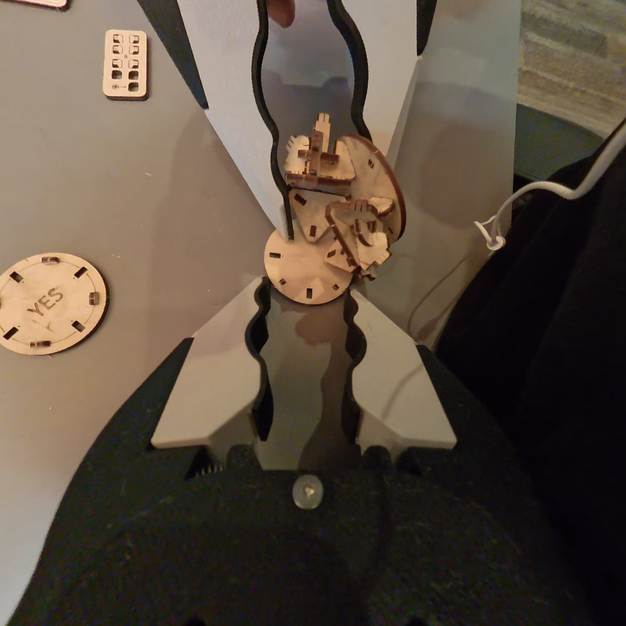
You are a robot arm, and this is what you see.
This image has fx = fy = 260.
Does the point at [10, 476] lie beyond 90 mm of the camera?
1: Yes 2: No
=> 1
Distance to the point at [48, 232] exceeds distance to the point at [360, 183] by how much?
1: 31 mm 2: 66 mm 3: 140 mm
=> 1
Please report the distance between the lens and the point at [595, 382].
1: 652 mm 2: 153 mm 3: 74 mm 4: 315 mm
=> 3
how about the point at [73, 59], is it farther than 100 mm from the camera
1: Yes 2: No
=> 1
how far away is the point at [576, 109] from the camera in this shot
1: 12139 mm 2: 2695 mm 3: 5720 mm 4: 1270 mm
=> 4
Please report the distance between the lens and the point at [382, 430].
1: 37 mm 2: 66 mm
=> 2
Give an estimate of the distance between the point at [48, 232] and the point at [595, 382].
1: 242 mm 2: 160 mm
=> 1
